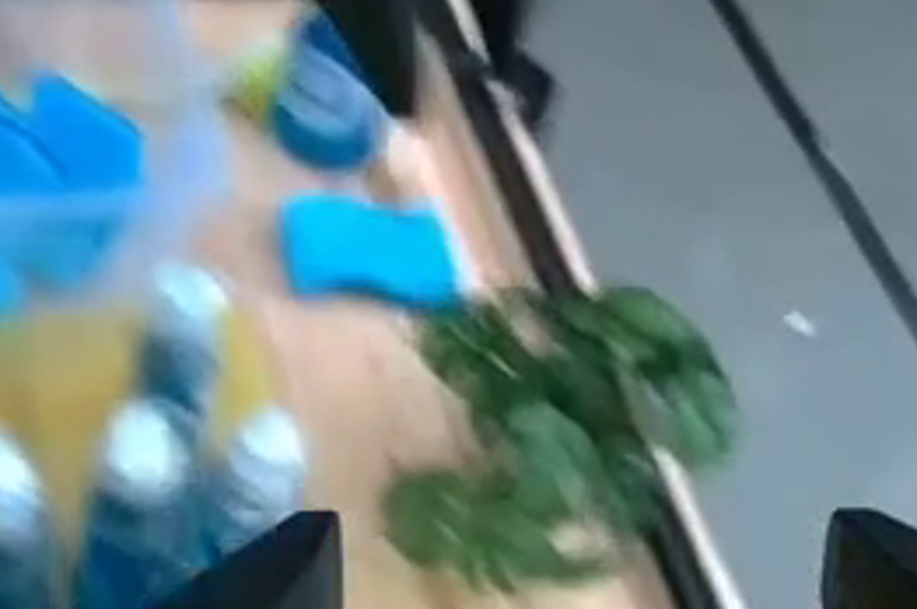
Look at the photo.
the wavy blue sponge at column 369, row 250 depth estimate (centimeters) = 71.1
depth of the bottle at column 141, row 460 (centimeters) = 42.3
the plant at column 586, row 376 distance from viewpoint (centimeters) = 59.3
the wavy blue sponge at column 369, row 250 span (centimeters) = 10.4
